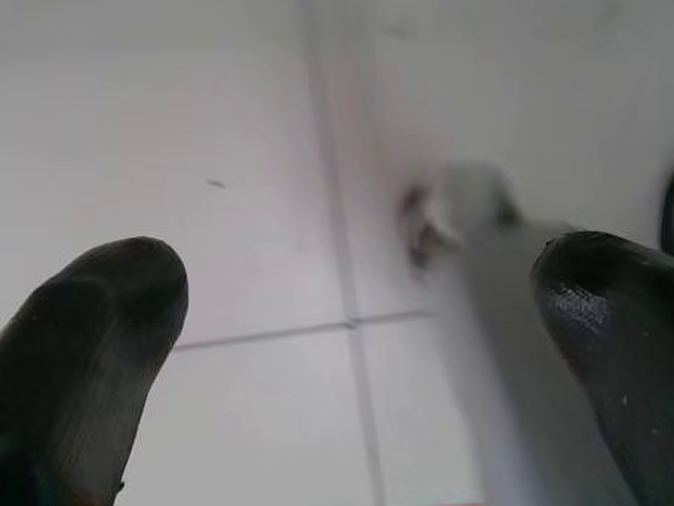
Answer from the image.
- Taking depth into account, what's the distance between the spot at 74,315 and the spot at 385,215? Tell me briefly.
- approx 57.2 centimeters
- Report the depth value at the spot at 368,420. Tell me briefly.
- Depth: 68.9 centimeters.
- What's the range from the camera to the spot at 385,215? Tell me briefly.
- Maybe 63.4 centimeters.
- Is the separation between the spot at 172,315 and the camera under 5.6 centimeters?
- No
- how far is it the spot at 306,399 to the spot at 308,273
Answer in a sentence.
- It's about 14.8 centimeters.
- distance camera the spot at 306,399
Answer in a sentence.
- It's about 68.5 centimeters away.
